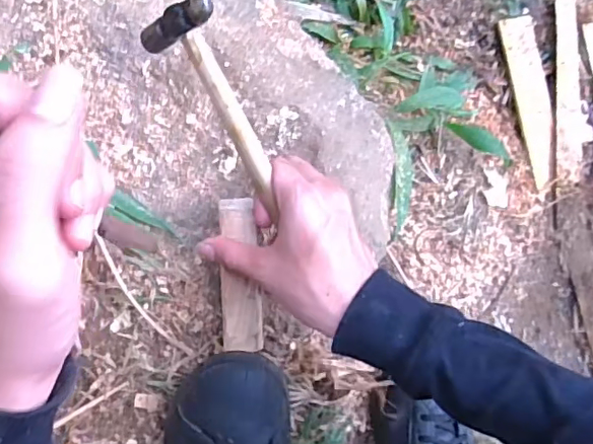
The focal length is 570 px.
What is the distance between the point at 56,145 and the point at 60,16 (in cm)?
29.4

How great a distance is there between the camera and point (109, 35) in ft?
1.35

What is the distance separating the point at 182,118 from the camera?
43.1 cm

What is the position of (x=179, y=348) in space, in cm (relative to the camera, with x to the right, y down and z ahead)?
(-9.7, 10.2, 46.5)

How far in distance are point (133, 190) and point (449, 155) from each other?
389 millimetres

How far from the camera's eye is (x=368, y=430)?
0.56 meters

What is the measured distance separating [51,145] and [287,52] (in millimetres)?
329

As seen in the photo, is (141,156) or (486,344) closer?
(486,344)

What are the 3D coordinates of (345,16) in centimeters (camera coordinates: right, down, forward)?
(5.6, -24.3, 66.0)

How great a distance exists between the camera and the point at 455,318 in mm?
349

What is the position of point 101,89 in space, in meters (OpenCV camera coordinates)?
(-0.150, -0.101, 0.421)

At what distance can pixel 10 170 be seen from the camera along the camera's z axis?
157 millimetres

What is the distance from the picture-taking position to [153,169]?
0.43 m

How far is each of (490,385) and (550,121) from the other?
51.4 cm

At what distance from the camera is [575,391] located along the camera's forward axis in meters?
0.32

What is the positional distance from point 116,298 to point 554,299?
0.55m

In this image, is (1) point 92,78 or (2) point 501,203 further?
(2) point 501,203

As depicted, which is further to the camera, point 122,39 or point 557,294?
point 557,294

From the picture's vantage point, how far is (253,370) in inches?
16.85

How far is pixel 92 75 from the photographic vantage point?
41.7cm

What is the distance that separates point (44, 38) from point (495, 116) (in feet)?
1.81

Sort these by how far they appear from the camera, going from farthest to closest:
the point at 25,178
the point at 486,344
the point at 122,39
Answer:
1. the point at 122,39
2. the point at 486,344
3. the point at 25,178

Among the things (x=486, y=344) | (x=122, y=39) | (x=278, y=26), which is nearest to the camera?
(x=486, y=344)
